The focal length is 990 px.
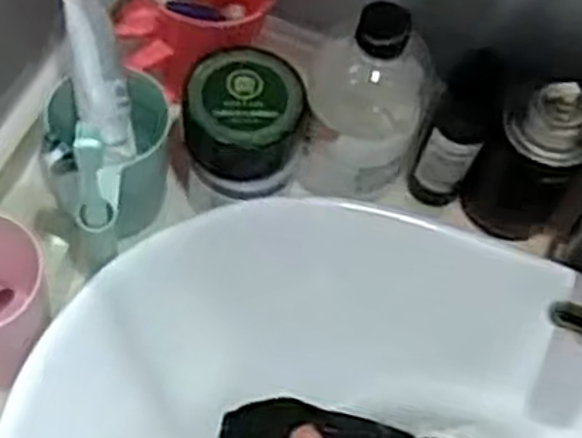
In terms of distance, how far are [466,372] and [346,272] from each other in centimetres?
10.6

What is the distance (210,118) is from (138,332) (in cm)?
14.0

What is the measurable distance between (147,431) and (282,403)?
9.8 centimetres

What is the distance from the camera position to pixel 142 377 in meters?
0.609

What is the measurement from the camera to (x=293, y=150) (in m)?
0.621

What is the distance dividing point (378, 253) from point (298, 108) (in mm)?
118

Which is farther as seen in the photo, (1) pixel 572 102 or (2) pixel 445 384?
(2) pixel 445 384

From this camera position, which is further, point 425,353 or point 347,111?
point 425,353

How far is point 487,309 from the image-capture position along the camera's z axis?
66.0 cm

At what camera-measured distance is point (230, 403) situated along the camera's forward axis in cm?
64.4

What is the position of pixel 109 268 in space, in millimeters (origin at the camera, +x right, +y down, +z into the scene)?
(-109, 30, 588)

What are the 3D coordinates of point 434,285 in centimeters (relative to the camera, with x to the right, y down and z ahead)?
(9.5, 4.4, 66.0)

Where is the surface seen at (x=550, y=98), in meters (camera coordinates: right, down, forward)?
(0.151, -0.070, 0.584)

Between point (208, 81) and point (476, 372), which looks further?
point (476, 372)

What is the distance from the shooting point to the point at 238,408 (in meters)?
0.649

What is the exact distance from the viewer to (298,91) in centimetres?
60.2

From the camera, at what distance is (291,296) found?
64.9cm

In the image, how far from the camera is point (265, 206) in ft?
2.059

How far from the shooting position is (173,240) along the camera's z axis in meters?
0.607

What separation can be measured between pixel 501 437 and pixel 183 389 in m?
0.217

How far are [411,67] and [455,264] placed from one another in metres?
0.135
